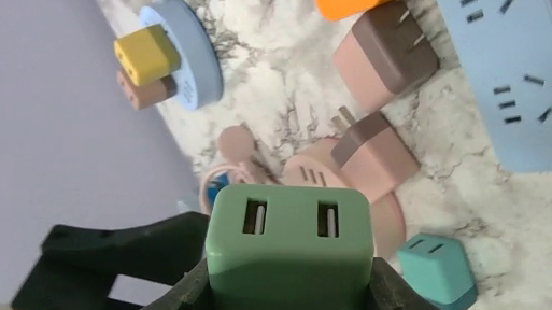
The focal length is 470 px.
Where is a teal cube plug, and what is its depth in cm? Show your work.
Position in the image: (288, 238)
Opposite edges: (208, 265), (369, 272)
Apparent span = sqrt((369 - 208)**2 + (272 - 265)**2) = 161 px
True span ~ 3.8 cm
Distance from the camera = focal length * true span / apparent span = 470 * 3.8 / 161 = 11.1 cm
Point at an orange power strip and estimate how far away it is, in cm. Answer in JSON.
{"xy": [342, 1], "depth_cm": 22.0}
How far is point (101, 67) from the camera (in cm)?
70.9
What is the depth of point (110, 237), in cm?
28.8
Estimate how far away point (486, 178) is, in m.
0.25
